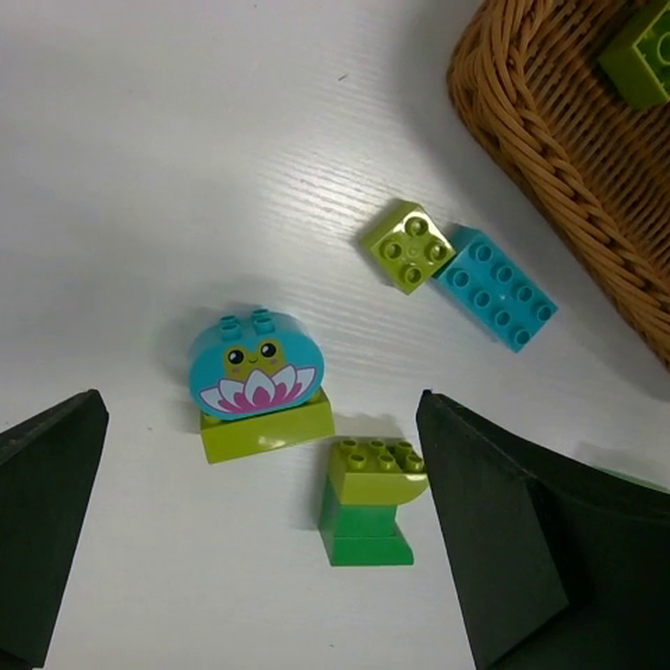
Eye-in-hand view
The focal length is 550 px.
For the wicker tray at 628,182 to come early in a sideways sweep across the picture, which side should the sweep start on, right or left?
Right
Is the wicker tray at 628,182 closer to the right or left edge of the photo?
Right
